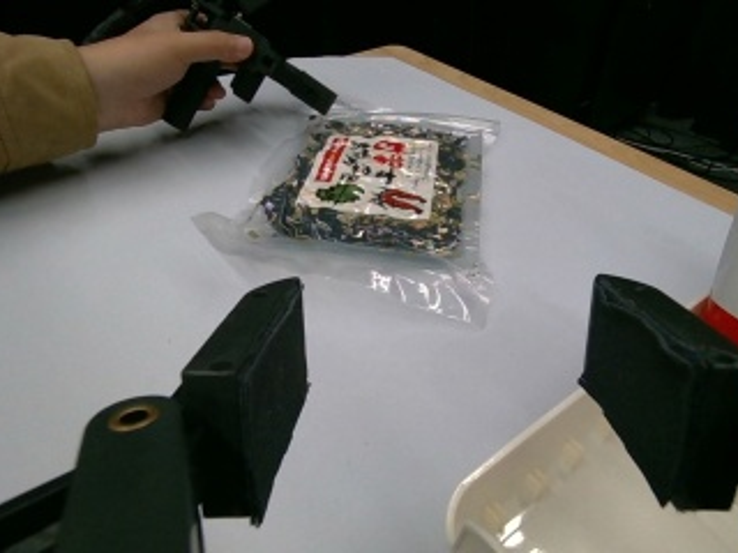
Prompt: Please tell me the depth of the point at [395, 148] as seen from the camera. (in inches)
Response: 17.2

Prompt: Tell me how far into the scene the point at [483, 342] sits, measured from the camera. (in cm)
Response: 29.7

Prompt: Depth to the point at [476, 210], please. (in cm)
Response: 37.7

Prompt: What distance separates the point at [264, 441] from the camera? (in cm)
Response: 7.7

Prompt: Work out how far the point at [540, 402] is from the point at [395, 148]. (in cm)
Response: 25.9

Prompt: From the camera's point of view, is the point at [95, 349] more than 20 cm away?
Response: Yes.

